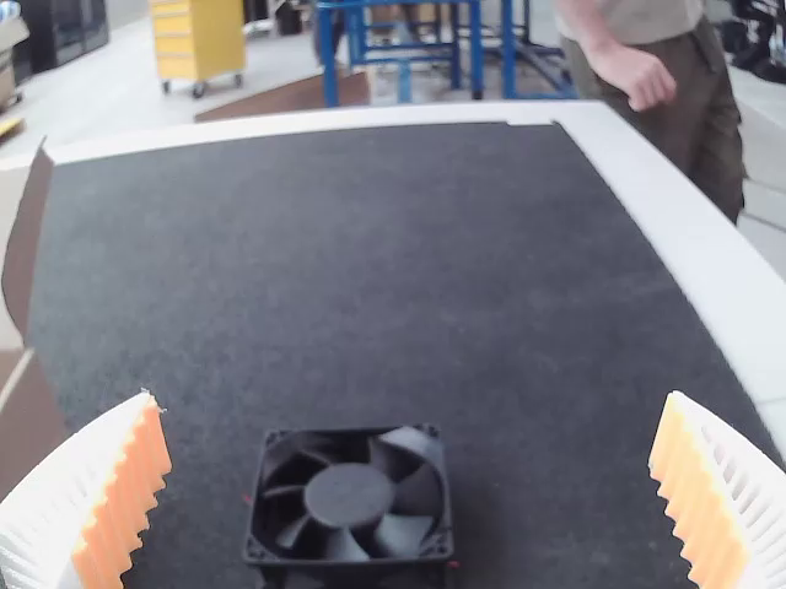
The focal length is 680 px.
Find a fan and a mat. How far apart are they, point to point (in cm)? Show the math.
Fan: pixel (350, 497), depth ≈ 30.3 cm
Mat: pixel (367, 247), depth ≈ 60.4 cm
Difference across the image ≈ 14.3 cm
Depth difference = 60.4 − 30.3 = 30.1 cm
Total distance = √(difference across the image² + depth difference²) = √(14.3² + 30.1²) = 33.3 cm
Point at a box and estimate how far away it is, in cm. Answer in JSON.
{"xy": [19, 259], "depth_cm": 32.6}
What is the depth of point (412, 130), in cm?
92.7
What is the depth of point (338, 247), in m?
0.611
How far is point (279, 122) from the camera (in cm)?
102.4
